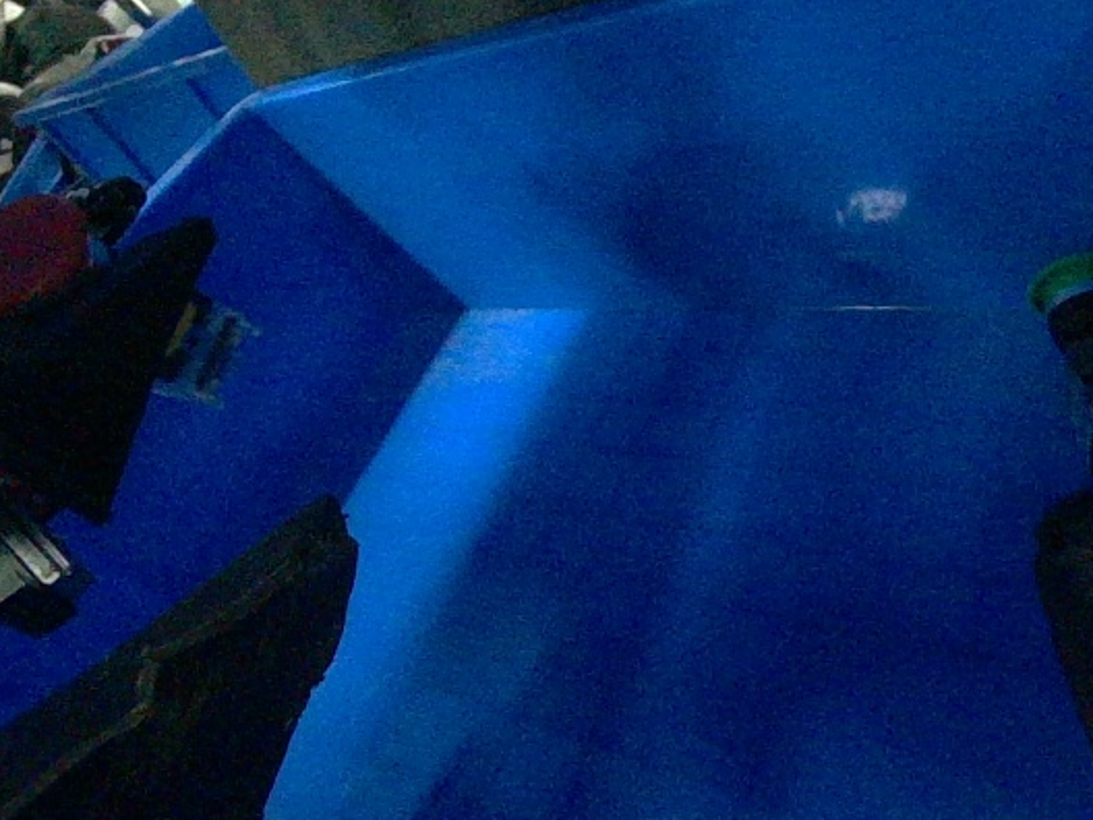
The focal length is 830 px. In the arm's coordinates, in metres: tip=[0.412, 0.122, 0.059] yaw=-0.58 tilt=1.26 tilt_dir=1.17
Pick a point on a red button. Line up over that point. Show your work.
Red button: at (27, 251)
Spot straight below the gripper: (973, 815)
Offset right in the image: about -0.185 m
Offset up in the image: about 0.114 m
Image right, in the arm's axes = (cos(yaw), sin(yaw)) = (cos(-0.58), sin(-0.58)) = (0.836, -0.548)
Image up, in the arm's axes = (-sin(yaw), cos(yaw)) = (0.548, 0.836)
Move = offset right * image right + offset up * image up = -0.185 * (0.836, -0.548) + 0.114 * (0.548, 0.836) = (-0.092, 0.197) m
Target = tip + move = (0.412, 0.122) + (-0.092, 0.197) = (0.320, 0.319) m
Length of the move = sqrt((-0.092)^2 + 0.197^2) = 0.217 m
Lined up already (within 0.02 m)? 0.217 >= 0.02, so no
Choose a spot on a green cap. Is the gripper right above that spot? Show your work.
Green cap: at (1081, 270)
Spot straight below the gripper: (973, 815)
Offset right in the image: about 0.083 m
Offset up in the image: about 0.168 m
Image right, in the arm's axes = (cos(yaw), sin(yaw)) = (cos(-0.58), sin(-0.58)) = (0.836, -0.548)
Image up, in the arm's axes = (-sin(yaw), cos(yaw)) = (0.548, 0.836)
Move = offset right * image right + offset up * image up = 0.083 * (0.836, -0.548) + 0.168 * (0.548, 0.836) = (0.161, 0.095) m
Target = tip + move = (0.412, 0.122) + (0.161, 0.095) = (0.573, 0.217) m
Length of the move = sqrt(0.161^2 + 0.095^2) = 0.187 m
Lined up (within 0.02 m)? 0.187 >= 0.02, so no
